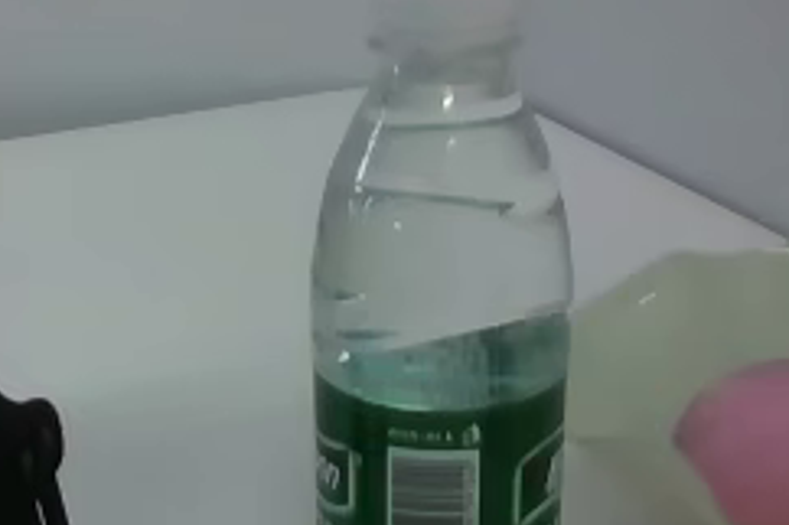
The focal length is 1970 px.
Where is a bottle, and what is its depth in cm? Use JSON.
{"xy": [441, 246], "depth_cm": 43.2}
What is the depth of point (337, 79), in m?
0.988
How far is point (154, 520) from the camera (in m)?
0.583
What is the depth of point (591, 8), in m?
0.875
